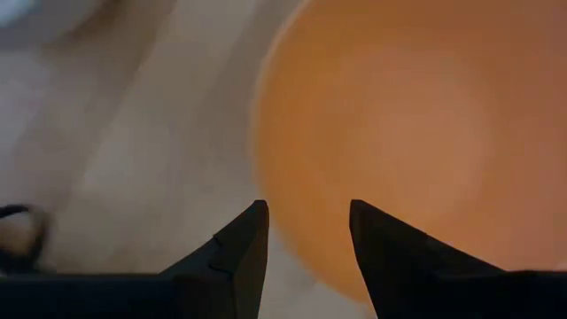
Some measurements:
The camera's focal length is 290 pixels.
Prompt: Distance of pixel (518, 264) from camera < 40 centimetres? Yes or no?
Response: Yes.

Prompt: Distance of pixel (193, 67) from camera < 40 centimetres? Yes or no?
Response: Yes.

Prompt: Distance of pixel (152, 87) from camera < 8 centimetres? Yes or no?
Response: No.

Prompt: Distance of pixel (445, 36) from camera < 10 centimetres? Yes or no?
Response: No.

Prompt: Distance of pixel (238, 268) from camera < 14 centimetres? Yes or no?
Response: Yes.

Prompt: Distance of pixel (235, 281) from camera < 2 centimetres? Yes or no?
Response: No.

